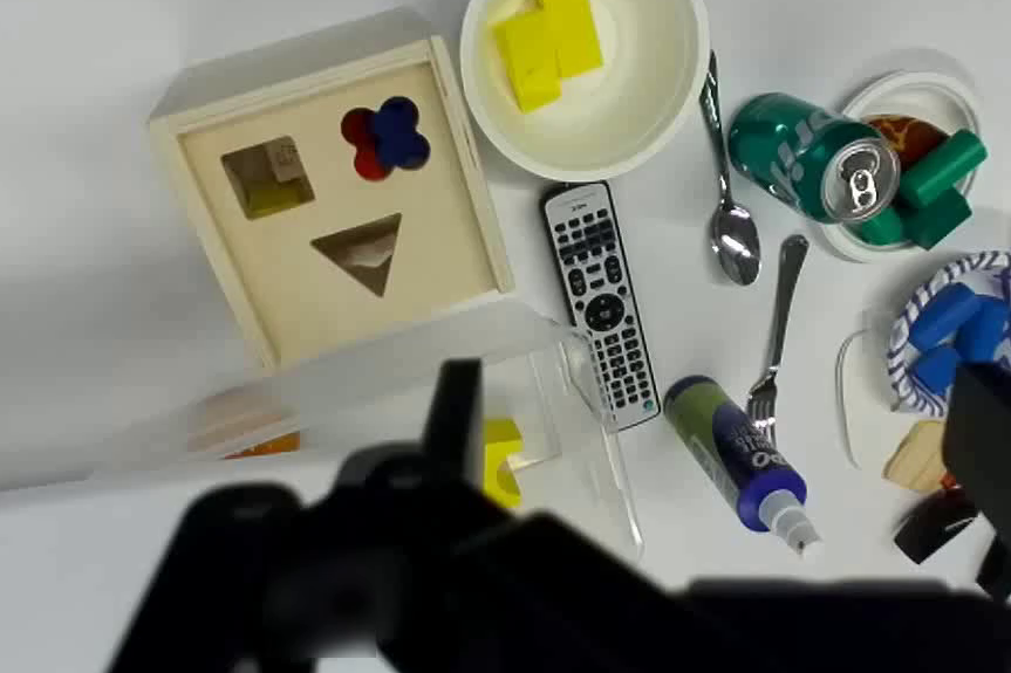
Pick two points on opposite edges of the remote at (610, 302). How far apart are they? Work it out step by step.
Physical size ≈ 4.7 cm
Opposite edges: (571, 313), (633, 296)
Apparent size = √((633 - 571)² + (313 - 296)²) = 64 px
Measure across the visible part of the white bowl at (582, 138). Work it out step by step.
Physical size ≈ 15.5 cm
Opposite edges: (460, 48), (709, 48)
Apparent size = 709 - 460 = 249 px
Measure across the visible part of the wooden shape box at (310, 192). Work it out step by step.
Physical size ≈ 14.0 cm
Opposite edges: (196, 231), (472, 137)
Apparent size = √((472 - 196)² + (231 - 137)²) = 292 px
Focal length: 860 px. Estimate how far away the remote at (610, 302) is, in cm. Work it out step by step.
Distance from the camera = focal length × physical size / apparent size = 860 × 4.7 / 64 = 63.2 cm
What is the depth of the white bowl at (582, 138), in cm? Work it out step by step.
Distance from the camera = focal length × physical size / apparent size = 860 × 15.5 / 249 = 53.5 cm
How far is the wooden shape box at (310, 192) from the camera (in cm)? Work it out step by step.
Distance from the camera = focal length × physical size / apparent size = 860 × 14.0 / 292 = 41.2 cm
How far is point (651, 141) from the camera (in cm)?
54.5
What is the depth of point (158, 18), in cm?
49.2
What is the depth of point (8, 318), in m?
0.536
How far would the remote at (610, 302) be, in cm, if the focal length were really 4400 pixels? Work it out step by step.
Distance from the camera = focal length × physical size / apparent size = 4400 × 4.7 / 64 = 323.1 cm
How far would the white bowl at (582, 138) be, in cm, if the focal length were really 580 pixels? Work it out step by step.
Distance from the camera = focal length × physical size / apparent size = 580 × 15.5 / 249 = 36.1 cm
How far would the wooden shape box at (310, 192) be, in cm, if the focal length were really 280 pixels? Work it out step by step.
Distance from the camera = focal length × physical size / apparent size = 280 × 14.0 / 292 = 13.4 cm
